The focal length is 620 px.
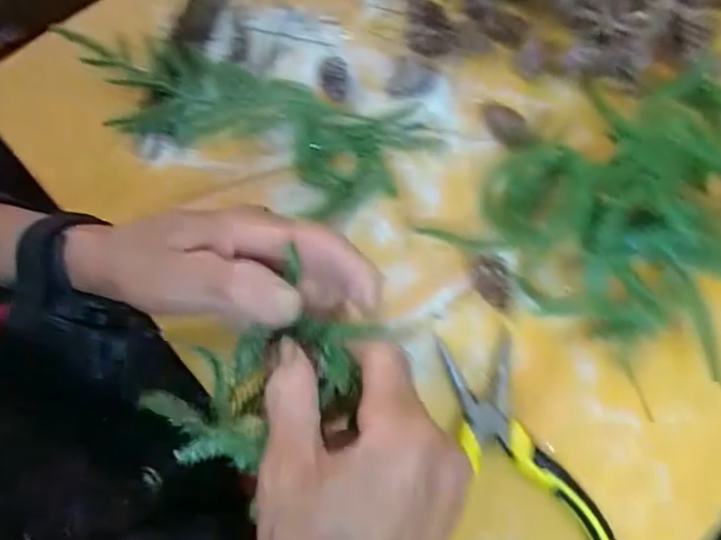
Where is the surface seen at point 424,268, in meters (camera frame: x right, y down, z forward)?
(0.042, -0.001, 0.406)

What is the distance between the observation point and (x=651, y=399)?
358 mm

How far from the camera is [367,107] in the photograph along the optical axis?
45.8 centimetres

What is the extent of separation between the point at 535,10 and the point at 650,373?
0.922 ft

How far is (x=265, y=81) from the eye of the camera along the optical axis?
46.6 centimetres

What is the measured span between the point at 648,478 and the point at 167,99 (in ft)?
1.359

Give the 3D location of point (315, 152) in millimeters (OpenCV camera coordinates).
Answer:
(-32, -83, 441)

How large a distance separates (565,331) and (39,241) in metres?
0.299

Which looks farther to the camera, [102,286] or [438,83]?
[438,83]

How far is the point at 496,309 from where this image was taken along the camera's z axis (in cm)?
38.2

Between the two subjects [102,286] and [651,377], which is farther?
[651,377]

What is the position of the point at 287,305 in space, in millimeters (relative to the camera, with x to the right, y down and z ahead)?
(-30, 15, 259)

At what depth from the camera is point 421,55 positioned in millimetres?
483

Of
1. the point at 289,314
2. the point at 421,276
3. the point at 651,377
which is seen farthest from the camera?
the point at 421,276

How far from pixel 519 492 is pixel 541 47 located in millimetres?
321

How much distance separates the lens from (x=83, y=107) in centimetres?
47.9

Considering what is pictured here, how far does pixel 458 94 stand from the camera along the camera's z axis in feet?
1.533

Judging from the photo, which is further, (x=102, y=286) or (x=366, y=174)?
(x=366, y=174)

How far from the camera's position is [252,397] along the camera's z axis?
12.02 inches

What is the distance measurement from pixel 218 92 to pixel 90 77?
0.345 ft

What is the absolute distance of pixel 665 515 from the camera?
33.1 centimetres

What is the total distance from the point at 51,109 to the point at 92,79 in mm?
40

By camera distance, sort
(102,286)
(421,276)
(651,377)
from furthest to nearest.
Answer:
(421,276), (651,377), (102,286)
